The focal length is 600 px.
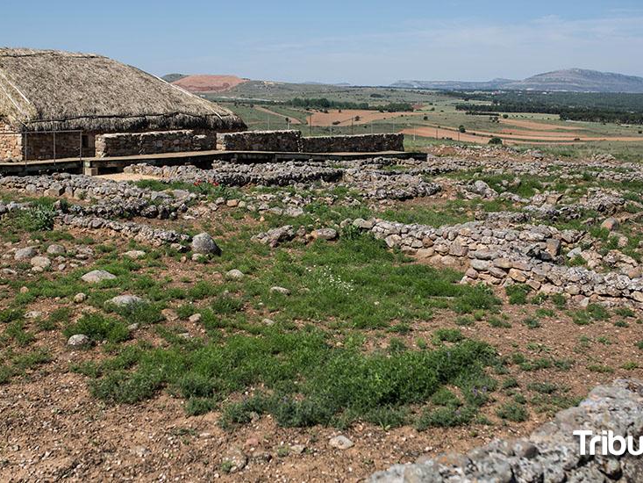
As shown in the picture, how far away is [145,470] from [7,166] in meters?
18.0

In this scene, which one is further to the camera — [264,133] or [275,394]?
[264,133]

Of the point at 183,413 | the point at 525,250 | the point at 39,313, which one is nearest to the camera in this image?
the point at 183,413

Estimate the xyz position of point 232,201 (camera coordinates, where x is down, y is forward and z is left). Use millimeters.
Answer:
(-1103, 16364, 2450)

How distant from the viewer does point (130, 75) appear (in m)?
29.8

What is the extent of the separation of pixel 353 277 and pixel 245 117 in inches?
1976

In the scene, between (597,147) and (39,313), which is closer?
(39,313)

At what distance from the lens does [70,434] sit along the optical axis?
6.07 m

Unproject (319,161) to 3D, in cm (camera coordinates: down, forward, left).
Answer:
(-389, 2887, 9)

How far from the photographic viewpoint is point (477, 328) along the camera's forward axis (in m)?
9.42

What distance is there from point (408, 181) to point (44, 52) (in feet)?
62.0

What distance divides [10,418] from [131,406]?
126 cm

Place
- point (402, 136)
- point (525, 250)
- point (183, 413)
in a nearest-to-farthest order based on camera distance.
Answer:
1. point (183, 413)
2. point (525, 250)
3. point (402, 136)

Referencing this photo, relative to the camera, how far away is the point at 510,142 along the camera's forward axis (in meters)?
54.5

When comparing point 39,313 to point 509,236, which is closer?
point 39,313

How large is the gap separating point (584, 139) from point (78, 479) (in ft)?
206

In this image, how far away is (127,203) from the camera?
48.8ft

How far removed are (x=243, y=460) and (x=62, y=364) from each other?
316cm

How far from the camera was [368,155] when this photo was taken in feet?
103

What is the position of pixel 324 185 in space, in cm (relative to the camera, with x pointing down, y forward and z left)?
(-198, 2116, -9)

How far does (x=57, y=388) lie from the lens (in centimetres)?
694

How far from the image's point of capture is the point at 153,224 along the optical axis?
14.4m

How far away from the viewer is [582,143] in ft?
175
